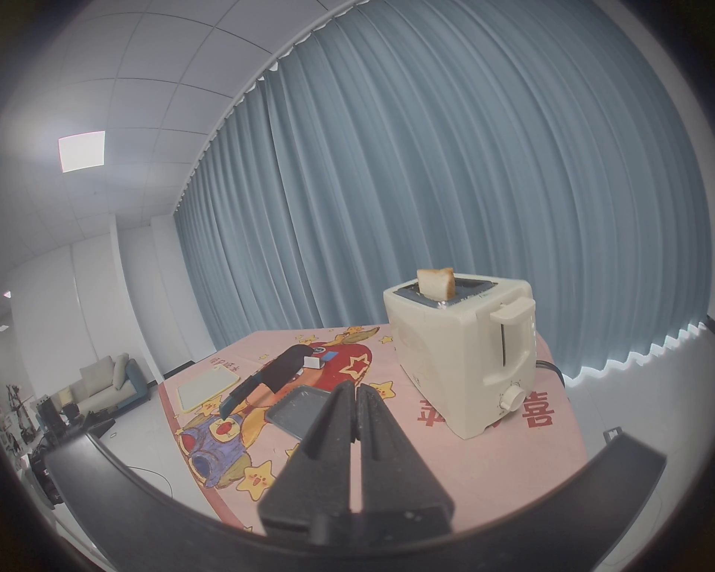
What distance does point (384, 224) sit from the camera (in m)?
1.010

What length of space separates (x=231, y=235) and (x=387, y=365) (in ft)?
6.815

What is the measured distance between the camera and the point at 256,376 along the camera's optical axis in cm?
36.0

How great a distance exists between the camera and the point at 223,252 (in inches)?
76.75

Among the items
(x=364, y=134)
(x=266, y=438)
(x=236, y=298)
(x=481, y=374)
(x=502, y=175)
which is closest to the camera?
(x=481, y=374)

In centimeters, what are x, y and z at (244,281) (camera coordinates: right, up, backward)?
(-119.7, 4.2, -186.6)

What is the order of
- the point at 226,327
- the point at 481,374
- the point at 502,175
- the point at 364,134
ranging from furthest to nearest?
the point at 226,327
the point at 364,134
the point at 502,175
the point at 481,374

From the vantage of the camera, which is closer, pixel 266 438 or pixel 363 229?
pixel 266 438

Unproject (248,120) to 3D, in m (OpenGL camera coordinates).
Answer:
(-0.988, 1.501, -1.260)

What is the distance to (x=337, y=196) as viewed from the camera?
43.08 inches

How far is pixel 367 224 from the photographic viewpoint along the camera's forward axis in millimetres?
1065

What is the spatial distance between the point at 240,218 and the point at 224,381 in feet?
5.328

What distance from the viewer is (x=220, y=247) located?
1953 mm

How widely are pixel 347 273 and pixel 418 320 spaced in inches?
40.97

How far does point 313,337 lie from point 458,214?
84.2 centimetres

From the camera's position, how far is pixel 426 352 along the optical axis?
0.215m

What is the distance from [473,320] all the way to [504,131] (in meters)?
1.065

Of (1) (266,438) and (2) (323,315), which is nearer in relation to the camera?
(1) (266,438)

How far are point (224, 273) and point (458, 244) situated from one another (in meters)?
2.413

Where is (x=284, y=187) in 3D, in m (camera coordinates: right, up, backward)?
(-0.515, 0.698, -1.229)

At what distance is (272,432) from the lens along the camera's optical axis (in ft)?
0.875

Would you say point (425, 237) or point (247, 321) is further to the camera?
point (247, 321)

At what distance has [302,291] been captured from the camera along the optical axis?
4.719 feet
